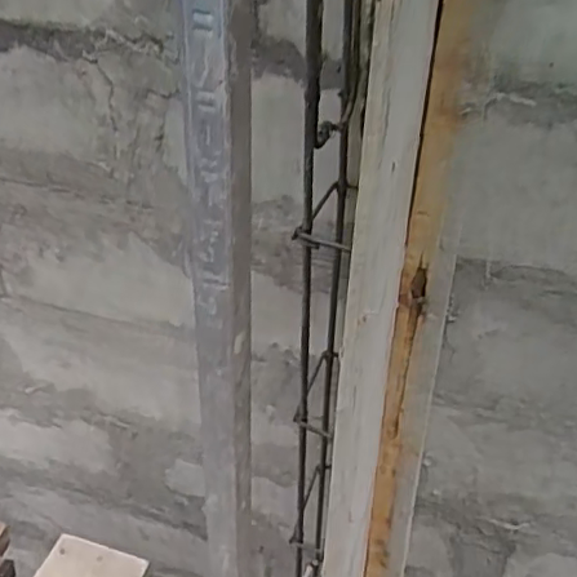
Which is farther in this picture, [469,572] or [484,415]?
[469,572]

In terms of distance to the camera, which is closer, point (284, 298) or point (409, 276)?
point (409, 276)

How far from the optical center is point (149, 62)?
78.0 centimetres

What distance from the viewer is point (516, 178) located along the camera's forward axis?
743 mm

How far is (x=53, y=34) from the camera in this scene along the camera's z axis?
0.802 metres

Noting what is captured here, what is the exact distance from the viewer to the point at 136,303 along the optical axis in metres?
1.017

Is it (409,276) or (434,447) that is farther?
(434,447)

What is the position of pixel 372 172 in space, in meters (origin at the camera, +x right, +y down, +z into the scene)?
(0.053, -0.074, 0.464)

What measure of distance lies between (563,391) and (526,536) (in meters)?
0.261

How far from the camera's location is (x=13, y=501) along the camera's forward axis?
4.570 ft

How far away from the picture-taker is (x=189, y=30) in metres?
0.461

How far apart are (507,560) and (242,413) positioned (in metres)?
0.624

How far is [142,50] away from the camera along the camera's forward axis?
77.3 cm

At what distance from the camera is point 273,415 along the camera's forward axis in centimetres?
104.8

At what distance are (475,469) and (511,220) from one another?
382mm

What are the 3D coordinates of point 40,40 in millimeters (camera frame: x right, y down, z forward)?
(-281, -281, 815)

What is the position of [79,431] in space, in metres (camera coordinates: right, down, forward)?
(-0.352, 0.241, 1.210)

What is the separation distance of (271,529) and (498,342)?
0.544 metres

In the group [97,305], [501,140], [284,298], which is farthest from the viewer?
[97,305]

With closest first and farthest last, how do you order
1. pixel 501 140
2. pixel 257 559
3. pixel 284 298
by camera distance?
pixel 501 140
pixel 284 298
pixel 257 559

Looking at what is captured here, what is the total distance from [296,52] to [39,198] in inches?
16.73

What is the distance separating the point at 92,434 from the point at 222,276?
0.755m

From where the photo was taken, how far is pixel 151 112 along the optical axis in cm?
82.4
